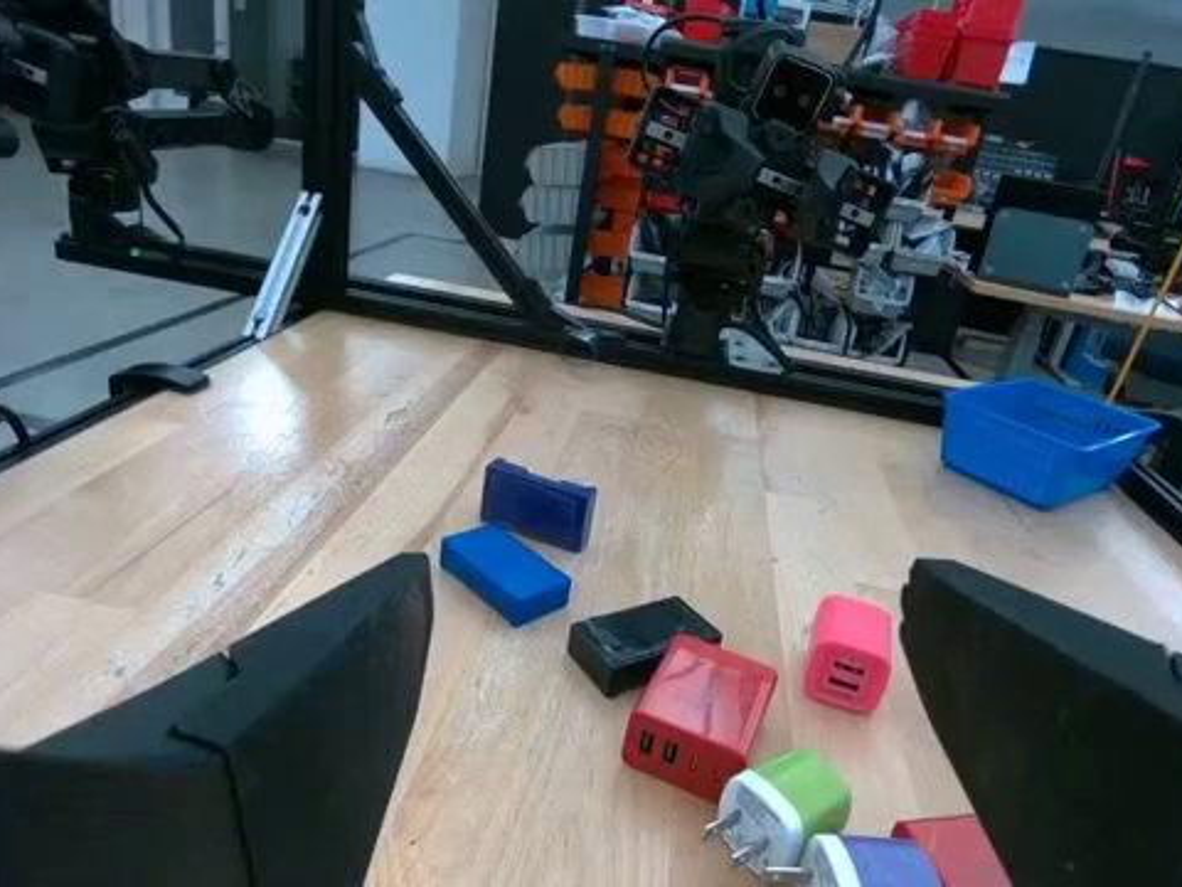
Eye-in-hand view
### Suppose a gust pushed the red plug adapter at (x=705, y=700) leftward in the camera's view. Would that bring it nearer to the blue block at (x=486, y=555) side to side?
Yes

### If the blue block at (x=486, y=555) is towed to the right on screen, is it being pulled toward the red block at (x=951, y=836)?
Yes

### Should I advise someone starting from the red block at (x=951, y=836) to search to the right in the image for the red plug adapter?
No

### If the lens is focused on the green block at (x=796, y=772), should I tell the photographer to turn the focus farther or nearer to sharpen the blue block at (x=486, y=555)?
Farther

